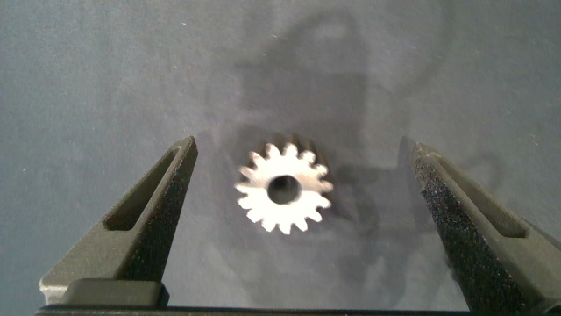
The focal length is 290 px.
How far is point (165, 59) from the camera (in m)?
0.139
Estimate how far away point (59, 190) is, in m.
0.162
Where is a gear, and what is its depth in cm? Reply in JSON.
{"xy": [289, 168], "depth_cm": 12.7}
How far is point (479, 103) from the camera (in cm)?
13.6
